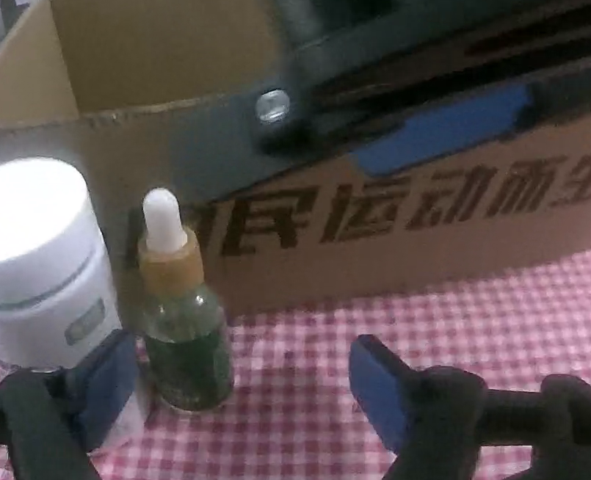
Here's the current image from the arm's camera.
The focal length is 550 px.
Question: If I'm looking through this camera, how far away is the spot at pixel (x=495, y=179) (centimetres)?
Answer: It's about 23.1 cm away.

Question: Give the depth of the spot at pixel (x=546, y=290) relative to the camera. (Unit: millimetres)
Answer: Around 265 mm.

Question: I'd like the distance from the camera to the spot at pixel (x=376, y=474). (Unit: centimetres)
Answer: 19.4 cm.

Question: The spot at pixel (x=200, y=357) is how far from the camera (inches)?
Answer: 7.5 in from the camera.

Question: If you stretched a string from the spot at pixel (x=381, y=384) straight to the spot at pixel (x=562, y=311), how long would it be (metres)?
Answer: Around 0.184 m, point to point.

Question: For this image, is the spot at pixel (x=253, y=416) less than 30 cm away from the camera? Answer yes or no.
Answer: yes

